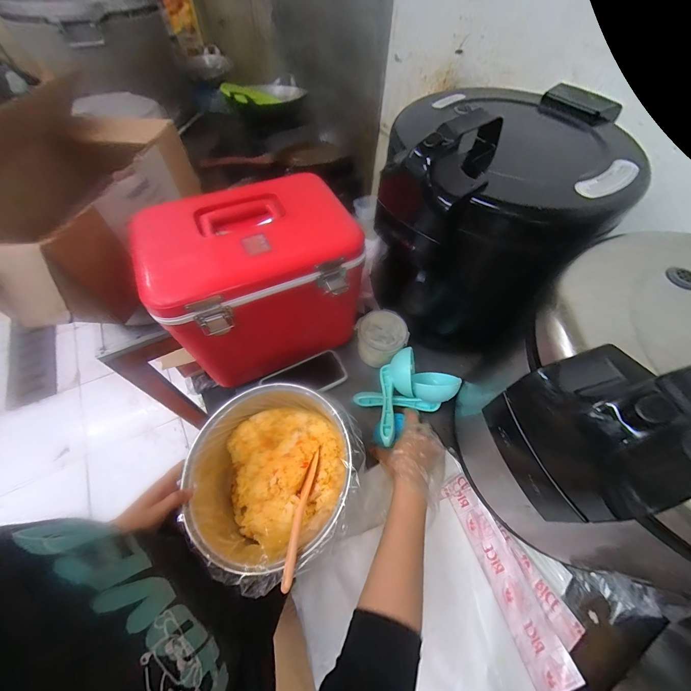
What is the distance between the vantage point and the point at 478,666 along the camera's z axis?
0.38m

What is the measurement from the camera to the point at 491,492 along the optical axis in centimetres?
48.0

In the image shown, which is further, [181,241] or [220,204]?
[220,204]

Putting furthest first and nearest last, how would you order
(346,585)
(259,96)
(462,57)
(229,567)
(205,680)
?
(259,96) → (462,57) → (346,585) → (229,567) → (205,680)

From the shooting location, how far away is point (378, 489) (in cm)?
49.9

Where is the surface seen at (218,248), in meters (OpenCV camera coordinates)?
(-0.182, -0.140, 0.417)

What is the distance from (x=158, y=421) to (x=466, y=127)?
1741 mm

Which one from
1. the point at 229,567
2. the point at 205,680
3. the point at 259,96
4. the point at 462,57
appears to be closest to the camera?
the point at 205,680

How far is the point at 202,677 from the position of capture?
0.22 metres

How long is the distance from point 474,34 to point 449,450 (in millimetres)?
1071

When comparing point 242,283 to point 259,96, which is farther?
point 259,96

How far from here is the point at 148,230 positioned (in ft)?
1.43

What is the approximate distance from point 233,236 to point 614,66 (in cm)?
88.9

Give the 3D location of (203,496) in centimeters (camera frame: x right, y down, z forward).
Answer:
(-20.4, 21.6, 41.6)

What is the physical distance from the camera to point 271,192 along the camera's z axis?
484mm

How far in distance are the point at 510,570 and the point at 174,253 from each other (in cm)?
68.7

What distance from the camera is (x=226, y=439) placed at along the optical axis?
0.46m

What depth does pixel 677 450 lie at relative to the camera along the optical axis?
0.679 feet

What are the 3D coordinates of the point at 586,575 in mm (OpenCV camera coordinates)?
(381, 364, 458)

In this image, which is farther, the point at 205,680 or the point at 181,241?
the point at 181,241

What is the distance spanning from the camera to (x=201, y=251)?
1.356 feet

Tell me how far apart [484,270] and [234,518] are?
22.95 inches

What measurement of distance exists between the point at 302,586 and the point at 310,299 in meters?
0.43
